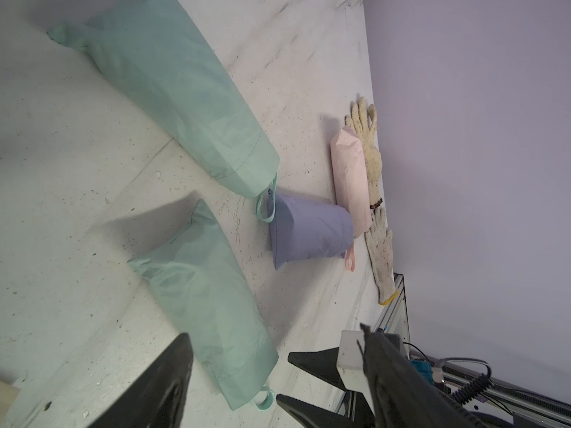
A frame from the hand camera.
Which is farther out, the spot at x=37, y=27 or the spot at x=569, y=165?
(1) the spot at x=569, y=165 (2) the spot at x=37, y=27
Answer: 1
Could you estimate how far the spot at x=451, y=315 is from the camera?
(1) 68.5 cm (2) 32.6 cm
Answer: 1
Say how much deeper the spot at x=17, y=197 sits than the spot at x=161, y=370.
(1) 12.2 cm (2) 6.7 cm
Answer: 2
